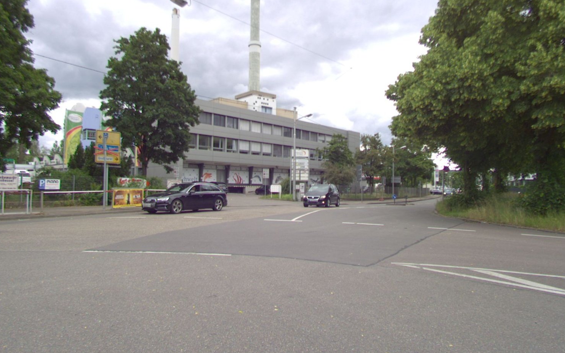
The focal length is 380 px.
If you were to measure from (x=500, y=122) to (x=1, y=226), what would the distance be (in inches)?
759

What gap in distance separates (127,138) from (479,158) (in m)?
22.5

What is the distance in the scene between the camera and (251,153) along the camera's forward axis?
58.5m

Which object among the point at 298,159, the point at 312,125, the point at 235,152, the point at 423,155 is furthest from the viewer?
the point at 423,155

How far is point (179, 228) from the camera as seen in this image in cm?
1161

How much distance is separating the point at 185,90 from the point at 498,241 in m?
20.7

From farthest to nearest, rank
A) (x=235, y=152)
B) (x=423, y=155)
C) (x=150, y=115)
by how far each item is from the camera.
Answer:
1. (x=423, y=155)
2. (x=235, y=152)
3. (x=150, y=115)

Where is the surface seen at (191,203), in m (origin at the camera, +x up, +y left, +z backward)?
(-1.24, 4.28, -17.67)

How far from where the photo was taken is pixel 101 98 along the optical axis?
23.6 meters

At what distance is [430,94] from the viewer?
53.1 feet

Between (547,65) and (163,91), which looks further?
(163,91)

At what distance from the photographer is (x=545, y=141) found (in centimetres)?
1690

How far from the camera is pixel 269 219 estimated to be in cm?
1529

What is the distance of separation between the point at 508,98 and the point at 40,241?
1606 centimetres

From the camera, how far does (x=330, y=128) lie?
242ft

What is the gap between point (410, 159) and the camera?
7962 cm

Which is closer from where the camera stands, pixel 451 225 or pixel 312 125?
pixel 451 225

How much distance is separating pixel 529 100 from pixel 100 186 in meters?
21.1

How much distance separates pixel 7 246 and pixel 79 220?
635 centimetres

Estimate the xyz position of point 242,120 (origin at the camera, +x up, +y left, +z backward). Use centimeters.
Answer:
(830, 615, -5708)

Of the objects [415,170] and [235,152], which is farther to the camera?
[415,170]

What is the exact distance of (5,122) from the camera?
22044 millimetres

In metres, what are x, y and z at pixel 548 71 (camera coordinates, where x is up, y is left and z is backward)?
(3.60, -9.31, -13.56)
